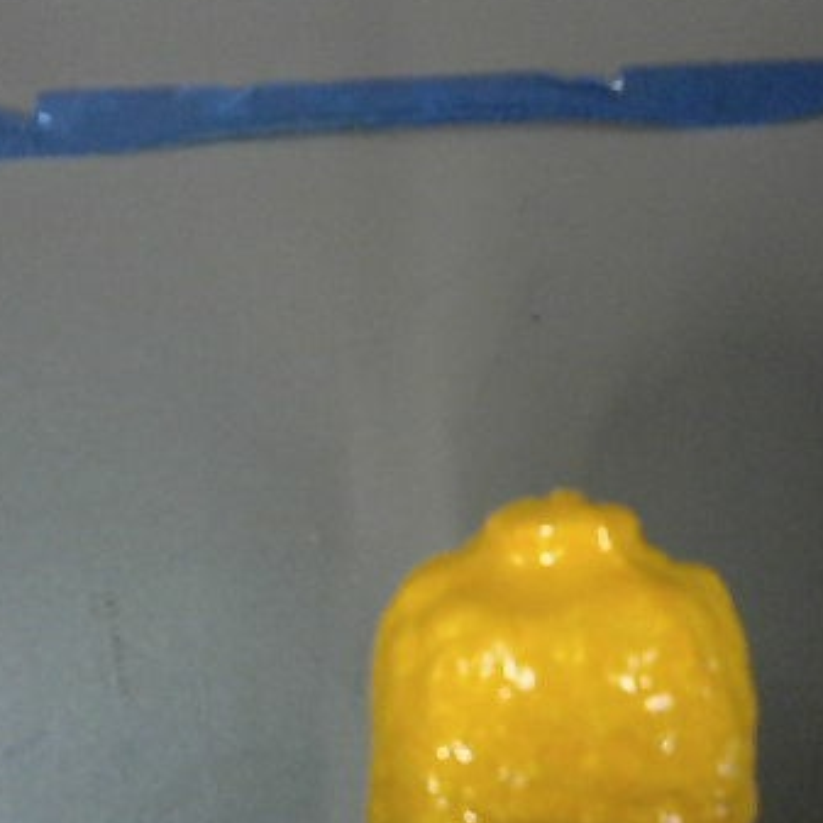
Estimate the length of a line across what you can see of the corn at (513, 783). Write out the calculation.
Real size ≈ 3.9 cm
Endpoints: (372, 783), (753, 783)
Apparent size = 753 − 372 = 381 px
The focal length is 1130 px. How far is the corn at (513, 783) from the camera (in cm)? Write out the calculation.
Distance = focal length × real size / apparent size = 1130 × 3.9 / 381 = 11.6 cm
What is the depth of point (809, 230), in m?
0.179
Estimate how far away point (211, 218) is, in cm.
17.6
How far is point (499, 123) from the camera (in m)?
0.175
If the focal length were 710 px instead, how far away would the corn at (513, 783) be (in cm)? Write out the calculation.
Distance = focal length × real size / apparent size = 710 × 3.9 / 381 = 7.3 cm
